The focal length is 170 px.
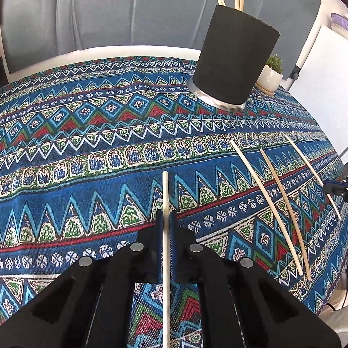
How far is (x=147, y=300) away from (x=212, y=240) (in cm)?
7.3

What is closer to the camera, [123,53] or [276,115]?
[276,115]

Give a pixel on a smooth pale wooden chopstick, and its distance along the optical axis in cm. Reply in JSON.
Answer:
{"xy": [165, 193], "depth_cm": 14.2}

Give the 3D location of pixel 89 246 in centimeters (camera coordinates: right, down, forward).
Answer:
(-6.4, 5.6, 10.5)

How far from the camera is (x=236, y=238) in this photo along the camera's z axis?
0.447 ft

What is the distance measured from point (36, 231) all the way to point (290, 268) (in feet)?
0.835

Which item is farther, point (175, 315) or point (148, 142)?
point (148, 142)

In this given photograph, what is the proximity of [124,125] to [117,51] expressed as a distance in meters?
0.357

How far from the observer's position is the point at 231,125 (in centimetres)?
22.6

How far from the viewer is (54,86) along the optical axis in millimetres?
201

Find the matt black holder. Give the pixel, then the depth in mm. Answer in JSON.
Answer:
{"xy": [232, 54], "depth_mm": 174}

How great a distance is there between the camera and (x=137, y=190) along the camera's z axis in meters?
0.140

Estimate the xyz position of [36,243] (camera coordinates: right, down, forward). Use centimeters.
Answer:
(-11.1, 5.7, 9.0)

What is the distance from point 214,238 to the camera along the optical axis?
0.132 metres

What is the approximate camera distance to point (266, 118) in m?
0.271

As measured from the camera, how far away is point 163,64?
302mm

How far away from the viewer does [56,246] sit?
0.315 ft

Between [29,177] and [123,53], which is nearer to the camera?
[29,177]

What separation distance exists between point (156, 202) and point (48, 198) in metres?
0.099
